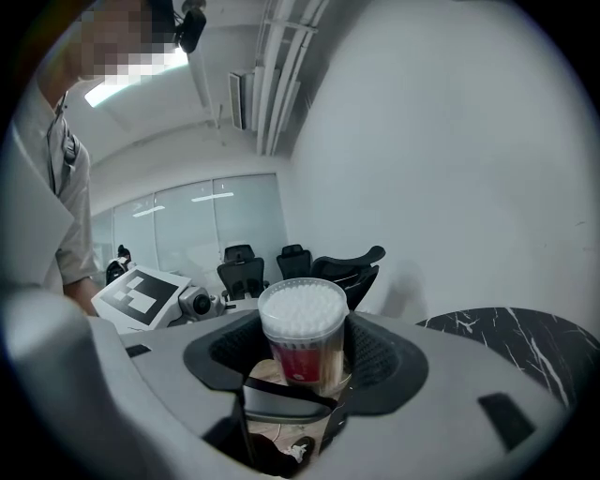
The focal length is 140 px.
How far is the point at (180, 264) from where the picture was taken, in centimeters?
I'd estimate 188 cm.

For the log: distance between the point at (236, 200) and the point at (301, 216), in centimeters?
Straight line: 111 cm.

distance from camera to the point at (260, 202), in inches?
Its depth is about 90 in.

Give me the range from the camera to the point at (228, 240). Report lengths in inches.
I'd say 83 in.

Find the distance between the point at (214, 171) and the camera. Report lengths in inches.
Roughly 81 in from the viewpoint.

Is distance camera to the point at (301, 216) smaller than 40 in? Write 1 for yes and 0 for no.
0

